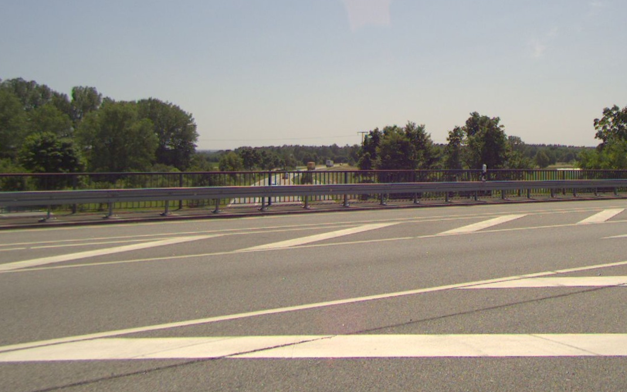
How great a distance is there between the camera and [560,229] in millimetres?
10890

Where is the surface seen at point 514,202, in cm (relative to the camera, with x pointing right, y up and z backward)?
(648, -21, -1807)

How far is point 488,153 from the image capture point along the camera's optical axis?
51313 millimetres

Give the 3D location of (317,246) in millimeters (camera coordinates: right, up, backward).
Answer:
(82, -755, -9226)

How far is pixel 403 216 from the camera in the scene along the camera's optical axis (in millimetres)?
13490

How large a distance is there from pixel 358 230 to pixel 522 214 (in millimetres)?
5061

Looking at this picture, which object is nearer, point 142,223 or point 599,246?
point 599,246

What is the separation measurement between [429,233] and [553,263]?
341 centimetres

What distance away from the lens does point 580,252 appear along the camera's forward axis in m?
8.09

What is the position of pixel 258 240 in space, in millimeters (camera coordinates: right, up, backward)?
(-902, -723, -10125)

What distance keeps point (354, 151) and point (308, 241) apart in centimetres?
5311

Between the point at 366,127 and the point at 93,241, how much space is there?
172ft

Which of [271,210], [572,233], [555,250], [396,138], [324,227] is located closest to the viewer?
[555,250]

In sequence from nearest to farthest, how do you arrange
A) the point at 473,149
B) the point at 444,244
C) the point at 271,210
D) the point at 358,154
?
the point at 444,244 → the point at 271,210 → the point at 473,149 → the point at 358,154

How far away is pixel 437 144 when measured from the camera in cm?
4768

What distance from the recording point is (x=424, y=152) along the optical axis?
45724mm

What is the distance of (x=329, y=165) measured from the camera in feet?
61.0

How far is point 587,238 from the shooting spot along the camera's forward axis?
31.4 feet

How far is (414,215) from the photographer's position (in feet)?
45.5

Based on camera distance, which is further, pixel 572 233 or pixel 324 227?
pixel 324 227

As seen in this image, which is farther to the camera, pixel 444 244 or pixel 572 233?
pixel 572 233

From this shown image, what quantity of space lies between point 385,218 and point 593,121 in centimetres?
3269

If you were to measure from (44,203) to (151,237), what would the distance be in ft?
17.0
